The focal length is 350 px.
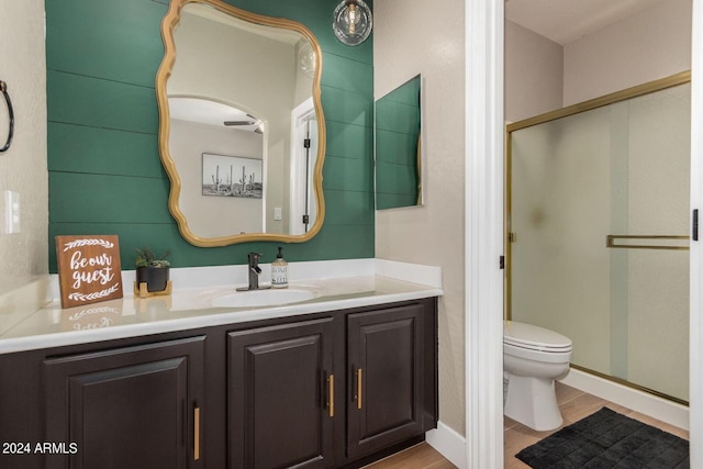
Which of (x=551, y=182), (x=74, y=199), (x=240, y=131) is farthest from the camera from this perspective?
(x=551, y=182)

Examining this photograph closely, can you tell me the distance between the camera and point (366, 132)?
2.10m

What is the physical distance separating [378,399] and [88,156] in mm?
1593

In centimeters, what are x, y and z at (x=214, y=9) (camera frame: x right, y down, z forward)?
(-67, -110, 168)

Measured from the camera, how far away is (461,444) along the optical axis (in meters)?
1.51

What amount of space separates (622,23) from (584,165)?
3.64 feet

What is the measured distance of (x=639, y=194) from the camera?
2.14 meters

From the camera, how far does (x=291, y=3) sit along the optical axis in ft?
6.19

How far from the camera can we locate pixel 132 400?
1028 mm

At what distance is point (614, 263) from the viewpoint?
88.8 inches

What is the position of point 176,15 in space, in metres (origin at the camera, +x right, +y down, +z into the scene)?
(-0.80, -1.00, 1.58)

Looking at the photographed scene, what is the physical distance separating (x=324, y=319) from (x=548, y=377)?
134 centimetres

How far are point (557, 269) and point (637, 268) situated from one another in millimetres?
488

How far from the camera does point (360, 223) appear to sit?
2.09 meters

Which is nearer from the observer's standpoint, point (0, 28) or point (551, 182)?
point (0, 28)

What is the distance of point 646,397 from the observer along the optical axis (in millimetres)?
2020

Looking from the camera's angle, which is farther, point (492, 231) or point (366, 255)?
point (366, 255)

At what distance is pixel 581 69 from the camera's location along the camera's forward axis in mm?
2770

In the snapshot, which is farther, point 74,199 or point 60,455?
point 74,199

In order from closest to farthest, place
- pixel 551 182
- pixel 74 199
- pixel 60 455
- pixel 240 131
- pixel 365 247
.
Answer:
1. pixel 60 455
2. pixel 74 199
3. pixel 240 131
4. pixel 365 247
5. pixel 551 182

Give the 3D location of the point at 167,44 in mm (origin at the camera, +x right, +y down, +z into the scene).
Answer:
(-829, -857, 1559)

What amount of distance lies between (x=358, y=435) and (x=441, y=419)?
1.46 feet

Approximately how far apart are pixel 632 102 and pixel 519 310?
1.60m
